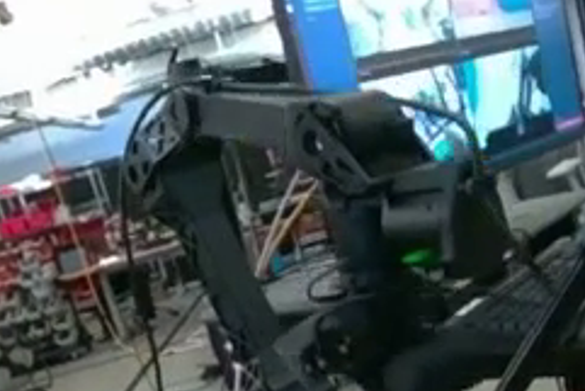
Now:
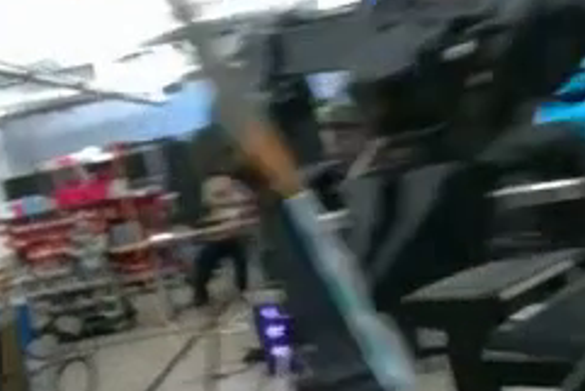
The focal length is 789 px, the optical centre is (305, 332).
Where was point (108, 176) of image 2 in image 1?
[50, 203]
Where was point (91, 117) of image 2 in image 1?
[28, 146]
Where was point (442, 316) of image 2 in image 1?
[386, 318]
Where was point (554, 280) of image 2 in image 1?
[492, 274]
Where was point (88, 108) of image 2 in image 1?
[25, 136]
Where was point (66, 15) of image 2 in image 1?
out of view
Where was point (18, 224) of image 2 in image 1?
out of view
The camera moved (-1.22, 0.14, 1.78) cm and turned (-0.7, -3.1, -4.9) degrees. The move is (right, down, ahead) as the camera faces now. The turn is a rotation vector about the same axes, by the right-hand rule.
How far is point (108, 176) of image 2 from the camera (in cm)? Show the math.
Same point in image 1: (50, 203)
Lens distortion: small
Corrected for the turn = (50, 203) rotated by (0.7, 3.1, 4.9) degrees = (108, 176)
Parallax in x = 108 − 108 = 0 px, too small to triangulate
Depth ≈ 545.0 cm
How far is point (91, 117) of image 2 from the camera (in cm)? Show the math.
Same point in image 1: (28, 146)
Lens distortion: small
Corrected for the turn = (28, 146) rotated by (0.7, 3.1, 4.9) degrees = (91, 118)
Parallax in y = 118 − 117 = 1 px, too small to triangulate
Depth ≈ 535.2 cm
